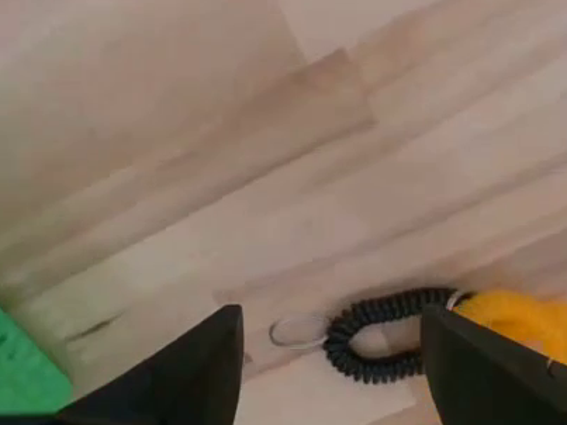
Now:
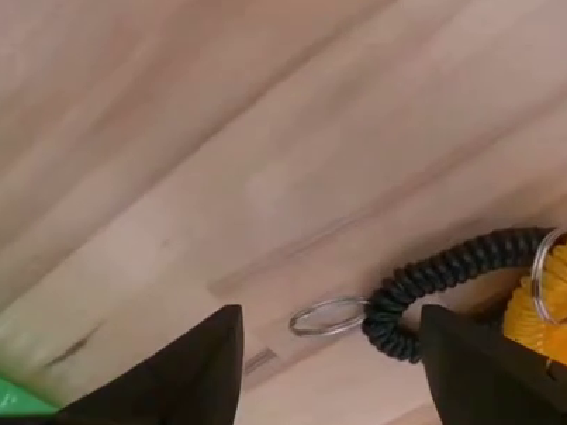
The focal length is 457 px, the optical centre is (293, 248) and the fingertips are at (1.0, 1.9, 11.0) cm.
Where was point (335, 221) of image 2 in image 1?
[316, 260]
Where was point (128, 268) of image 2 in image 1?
[157, 270]
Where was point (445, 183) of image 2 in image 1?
[399, 243]
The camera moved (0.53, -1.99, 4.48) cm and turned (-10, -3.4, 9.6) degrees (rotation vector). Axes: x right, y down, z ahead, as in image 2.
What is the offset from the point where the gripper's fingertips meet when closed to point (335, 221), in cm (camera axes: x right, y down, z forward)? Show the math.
Match in image 1: (316, 260)
Lens distortion: small
Corrected for the turn = (316, 260) rotated by (10, 3.4, -9.6) degrees = (339, 174)
Shift in y = 174 - 221 = -47 px
Pixels from centre = 174 - 248 = -74 px
Depth = (focal length * move down - pixels from centre * move ahead) / shift = (457 * (-1.99) - (-74) * 4.48) / (-47) = (-909.43 - (-331.52)) / (-47) = -577.91 / (-47) = 12.3 cm
Right of the camera = (x - centre x) * depth / focal length = (335 - 293) * 12.3 / 457 = 1.1 cm
Down from the camera = (y - centre y) * depth / focal length = (221 - 248) * 12.3 / 457 = -0.7 cm
From the fingertips = (right, down, depth) - fingertips = (1.1, -0.7, 12.3) - (1.0, 1.9, 11.0) = (0.1, -2.6, 1.3) cm
Is that point where the fingertips would close? no
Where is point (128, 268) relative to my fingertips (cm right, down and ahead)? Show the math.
Match in image 1: (157, 270)
Lens distortion: small
Corrected for the turn = (157, 270) rotated by (10, 3.4, -9.6) degrees = (184, 210)
Shift in y = 210 - 268 = -58 px
Pixels from centre = 210 - 248 = -38 px
Depth = (focal length * move down - pixels from centre * move ahead) / shift = (457 * (-1.99) - (-38) * 4.48) / (-58) = (-909.43 - (-170.24)) / (-58) = -739.19 / (-58) = 12.7 cm
Right of the camera = (x - centre x) * depth / focal length = (128 - 293) * 12.7 / 457 = -4.6 cm
Down from the camera = (y - centre y) * depth / focal length = (268 - 248) * 12.7 / 457 = 0.6 cm
From the fingertips = (right, down, depth) - fingertips = (-4.6, 0.6, 12.7) - (1.0, 1.9, 11.0) = (-5.6, -1.3, 1.7) cm
Is that point where the fingertips would close? no
